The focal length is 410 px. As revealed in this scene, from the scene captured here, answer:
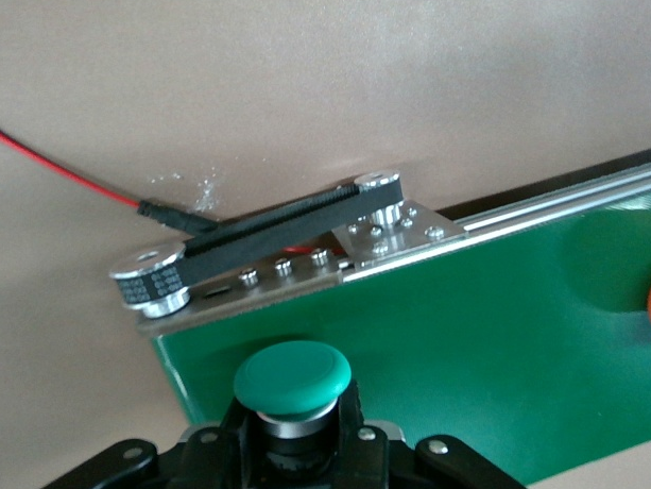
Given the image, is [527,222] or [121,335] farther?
[121,335]

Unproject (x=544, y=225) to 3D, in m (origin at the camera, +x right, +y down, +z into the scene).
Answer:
(0.091, -0.008, 0.170)

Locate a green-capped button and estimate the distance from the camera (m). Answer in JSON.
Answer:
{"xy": [292, 373], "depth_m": 0.131}

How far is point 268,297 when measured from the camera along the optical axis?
157 mm

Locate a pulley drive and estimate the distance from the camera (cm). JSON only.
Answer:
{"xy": [268, 237], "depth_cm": 16.2}

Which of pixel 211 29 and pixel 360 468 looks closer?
pixel 360 468

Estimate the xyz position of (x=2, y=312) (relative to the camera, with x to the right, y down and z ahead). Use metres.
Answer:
(-0.163, 0.034, 0.205)

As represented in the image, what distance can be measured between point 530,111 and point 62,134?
0.237 meters

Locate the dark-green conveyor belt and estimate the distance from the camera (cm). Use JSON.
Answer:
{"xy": [492, 351], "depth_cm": 18.5}

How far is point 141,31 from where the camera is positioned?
0.587ft

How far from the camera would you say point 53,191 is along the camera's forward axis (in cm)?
19.2

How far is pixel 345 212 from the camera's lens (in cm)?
17.6

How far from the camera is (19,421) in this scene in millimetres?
225

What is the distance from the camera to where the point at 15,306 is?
0.674 ft

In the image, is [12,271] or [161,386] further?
[161,386]

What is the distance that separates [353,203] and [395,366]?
73mm

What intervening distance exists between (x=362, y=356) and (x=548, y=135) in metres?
0.167

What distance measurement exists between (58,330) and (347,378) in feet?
0.551

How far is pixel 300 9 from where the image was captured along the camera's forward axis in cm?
18.8

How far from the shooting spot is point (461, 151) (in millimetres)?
226
